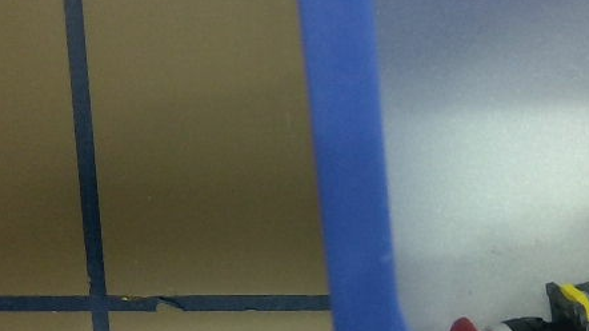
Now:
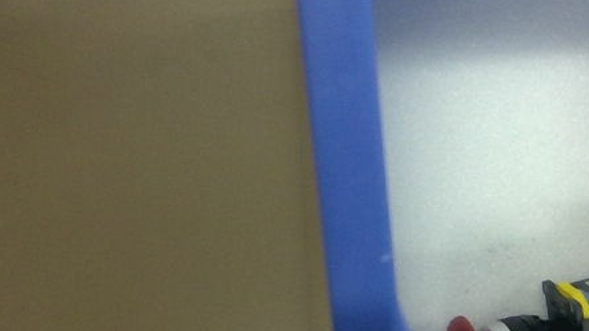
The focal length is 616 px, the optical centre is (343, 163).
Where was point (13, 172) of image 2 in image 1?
out of view
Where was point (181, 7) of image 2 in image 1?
out of view
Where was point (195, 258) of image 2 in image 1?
out of view
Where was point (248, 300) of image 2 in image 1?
out of view
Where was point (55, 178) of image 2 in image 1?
out of view
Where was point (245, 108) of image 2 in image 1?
out of view
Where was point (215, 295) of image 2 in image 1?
out of view
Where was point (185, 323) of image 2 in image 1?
out of view
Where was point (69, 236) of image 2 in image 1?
out of view
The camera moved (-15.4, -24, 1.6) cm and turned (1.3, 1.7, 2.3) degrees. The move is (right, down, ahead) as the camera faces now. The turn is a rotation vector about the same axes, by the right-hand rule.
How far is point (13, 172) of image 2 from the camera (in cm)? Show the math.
In image 1: out of view, so can't triangulate
Depth ≈ 28.9 cm
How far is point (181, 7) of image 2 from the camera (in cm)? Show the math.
In image 1: out of view, so can't triangulate
Depth ≈ 28.2 cm
